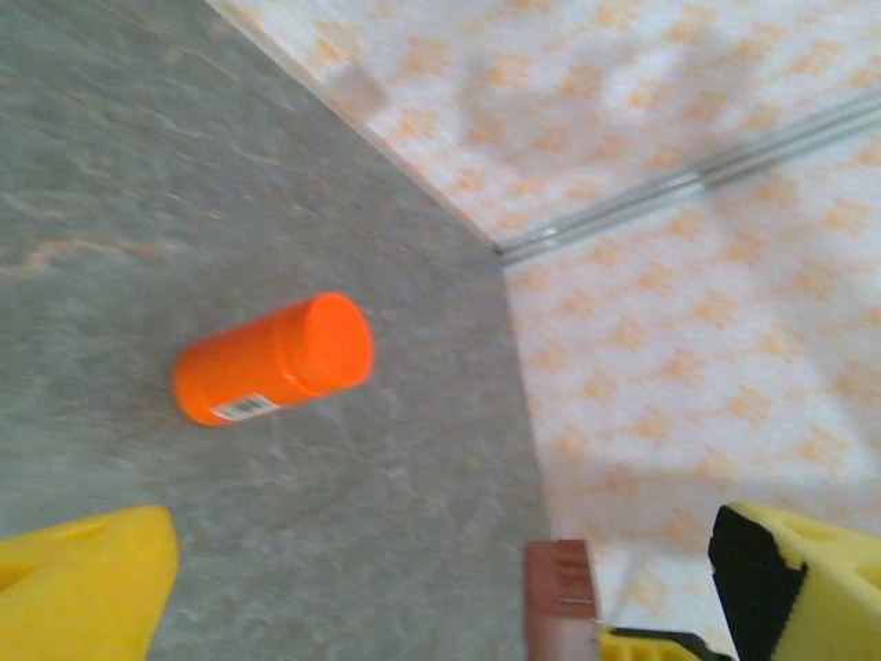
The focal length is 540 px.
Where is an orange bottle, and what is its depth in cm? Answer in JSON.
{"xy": [304, 351], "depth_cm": 26.4}
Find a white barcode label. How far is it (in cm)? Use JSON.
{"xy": [255, 405], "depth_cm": 29.3}
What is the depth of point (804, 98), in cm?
69.6
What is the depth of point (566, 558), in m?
0.183
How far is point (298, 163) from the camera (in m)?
0.484
